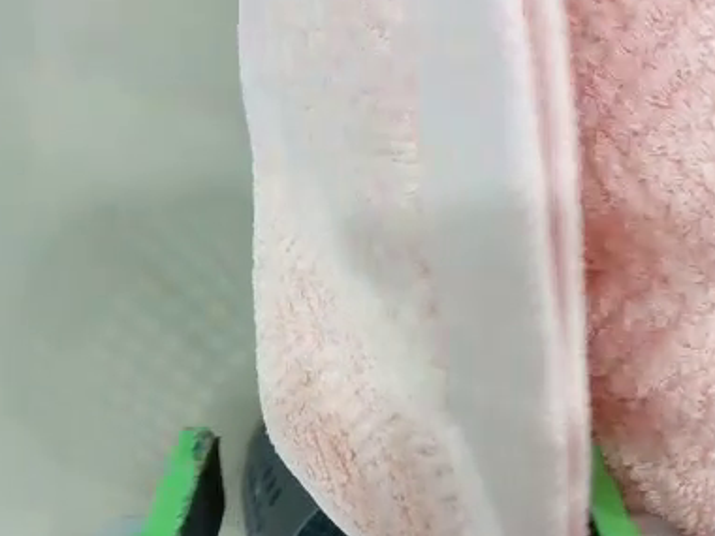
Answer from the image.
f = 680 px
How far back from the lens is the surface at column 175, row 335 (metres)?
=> 0.529
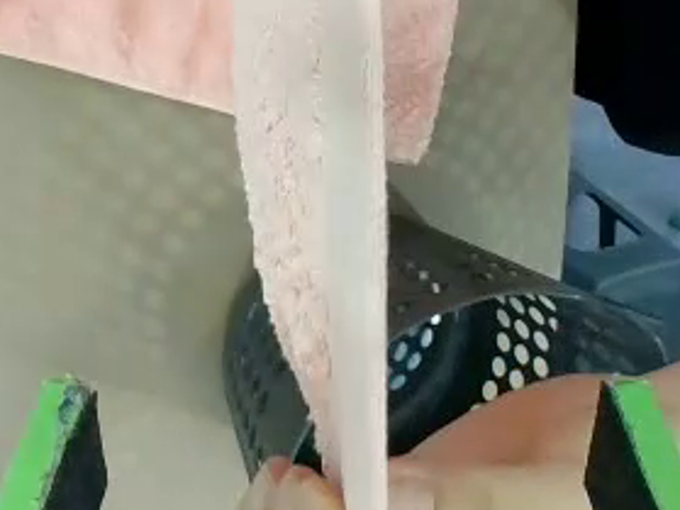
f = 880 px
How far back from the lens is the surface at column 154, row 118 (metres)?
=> 0.525
